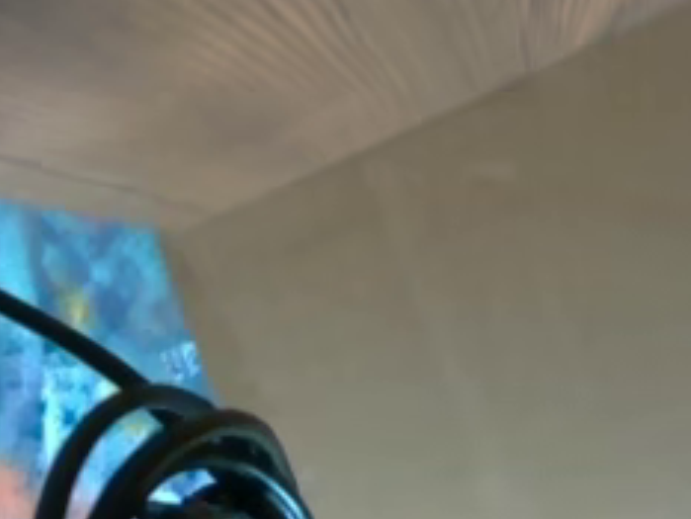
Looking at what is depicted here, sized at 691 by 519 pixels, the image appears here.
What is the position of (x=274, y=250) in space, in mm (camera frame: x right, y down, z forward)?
(-69, -7, 906)

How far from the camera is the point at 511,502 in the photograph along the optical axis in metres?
0.842

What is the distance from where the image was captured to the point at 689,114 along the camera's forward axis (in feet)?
2.695

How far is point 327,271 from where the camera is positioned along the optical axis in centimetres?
89.3

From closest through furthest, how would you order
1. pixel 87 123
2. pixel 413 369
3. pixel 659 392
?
1. pixel 87 123
2. pixel 659 392
3. pixel 413 369

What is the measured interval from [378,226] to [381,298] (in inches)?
2.52

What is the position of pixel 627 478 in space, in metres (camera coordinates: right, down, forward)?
(0.232, 0.184, 0.819)

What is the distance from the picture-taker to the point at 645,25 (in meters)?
0.834

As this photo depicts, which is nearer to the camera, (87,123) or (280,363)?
(87,123)

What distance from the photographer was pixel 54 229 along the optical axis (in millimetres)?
978

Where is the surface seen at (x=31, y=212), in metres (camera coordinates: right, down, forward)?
(-0.329, -0.050, 0.984)

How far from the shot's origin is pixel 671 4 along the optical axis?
819 mm

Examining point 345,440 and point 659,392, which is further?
point 345,440

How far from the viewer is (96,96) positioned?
0.536 metres

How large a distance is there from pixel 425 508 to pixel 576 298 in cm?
22.6

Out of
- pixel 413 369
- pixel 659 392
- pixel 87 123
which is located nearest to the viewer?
pixel 87 123

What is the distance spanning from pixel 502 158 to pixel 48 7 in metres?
0.507

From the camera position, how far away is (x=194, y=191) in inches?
31.79

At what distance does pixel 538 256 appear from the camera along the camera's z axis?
2.769 feet

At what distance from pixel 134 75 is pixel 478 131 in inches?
15.81

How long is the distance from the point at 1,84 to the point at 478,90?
0.467m

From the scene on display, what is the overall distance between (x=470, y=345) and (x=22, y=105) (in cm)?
47.4

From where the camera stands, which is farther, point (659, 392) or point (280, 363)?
point (280, 363)
